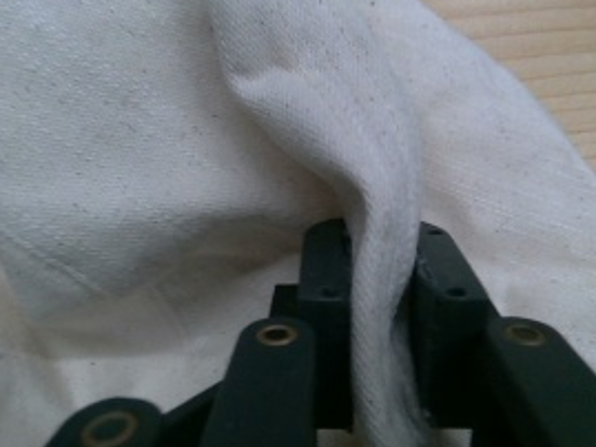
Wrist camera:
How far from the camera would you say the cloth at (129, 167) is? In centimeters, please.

I'd say 9.9 cm.

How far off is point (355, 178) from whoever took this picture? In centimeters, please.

8.7 cm or so.

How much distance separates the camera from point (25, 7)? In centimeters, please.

It's about 10.1 cm away.

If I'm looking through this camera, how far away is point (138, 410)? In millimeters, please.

Looks like 61 mm.

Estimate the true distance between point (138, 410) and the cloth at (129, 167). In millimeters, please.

Estimated: 54 mm.

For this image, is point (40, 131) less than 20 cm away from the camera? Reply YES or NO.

YES

